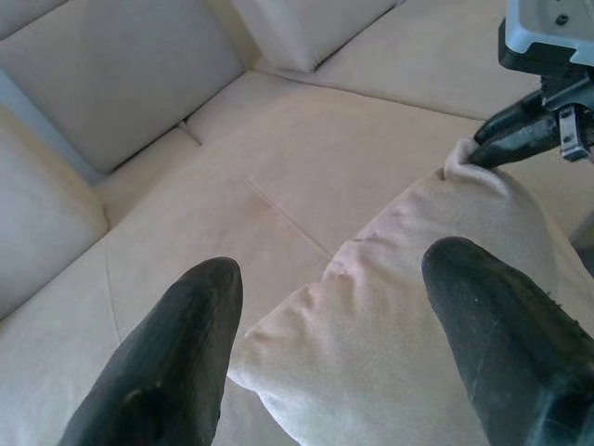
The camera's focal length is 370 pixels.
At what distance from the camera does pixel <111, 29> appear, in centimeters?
around 96.0 centimeters
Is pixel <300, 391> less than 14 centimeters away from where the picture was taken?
no
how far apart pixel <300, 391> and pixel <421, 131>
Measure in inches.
around 16.8 inches
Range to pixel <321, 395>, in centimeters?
around 24.2 centimeters
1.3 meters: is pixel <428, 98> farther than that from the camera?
no
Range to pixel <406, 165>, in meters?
around 0.502 meters
